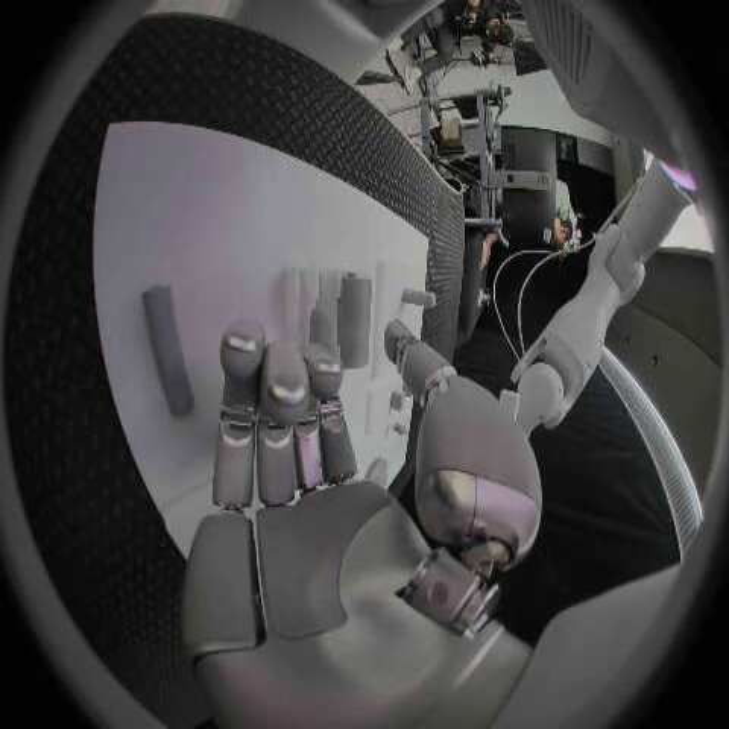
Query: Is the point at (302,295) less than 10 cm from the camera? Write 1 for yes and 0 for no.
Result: 0
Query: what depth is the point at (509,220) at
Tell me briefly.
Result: About 88.2 cm.
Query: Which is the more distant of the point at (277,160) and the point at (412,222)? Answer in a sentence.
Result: It's the point at (412,222).
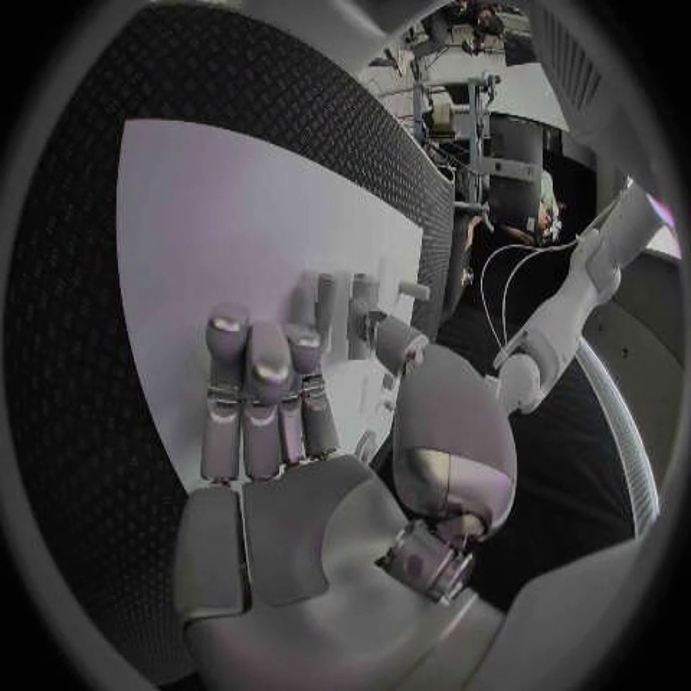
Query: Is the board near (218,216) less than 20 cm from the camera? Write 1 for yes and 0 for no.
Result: 1
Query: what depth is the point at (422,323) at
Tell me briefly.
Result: About 45.3 cm.
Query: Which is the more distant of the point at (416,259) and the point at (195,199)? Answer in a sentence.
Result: It's the point at (416,259).
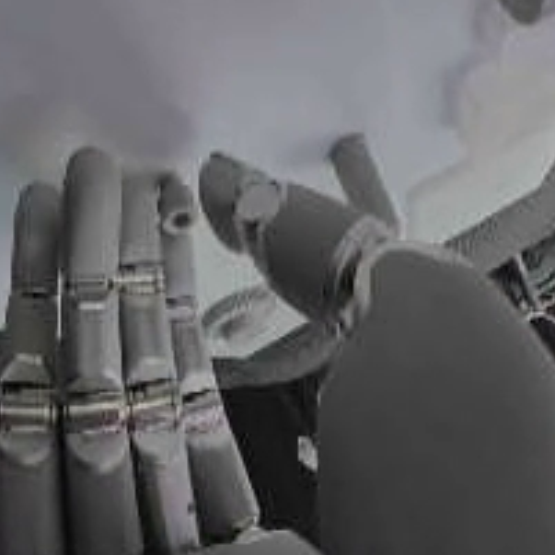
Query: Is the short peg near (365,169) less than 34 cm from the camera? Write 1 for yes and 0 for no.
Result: 1
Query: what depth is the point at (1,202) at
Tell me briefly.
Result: About 10.9 cm.
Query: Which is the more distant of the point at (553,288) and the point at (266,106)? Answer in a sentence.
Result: It's the point at (553,288).
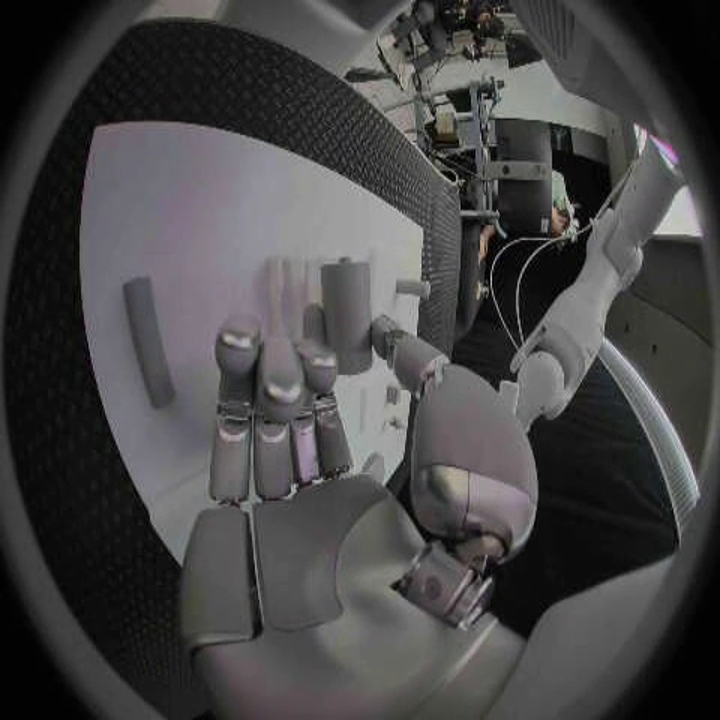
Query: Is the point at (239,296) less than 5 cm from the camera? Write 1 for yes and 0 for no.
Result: 0
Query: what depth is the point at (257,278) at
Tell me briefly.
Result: About 11.9 cm.
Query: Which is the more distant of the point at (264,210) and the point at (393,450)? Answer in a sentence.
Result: It's the point at (393,450).
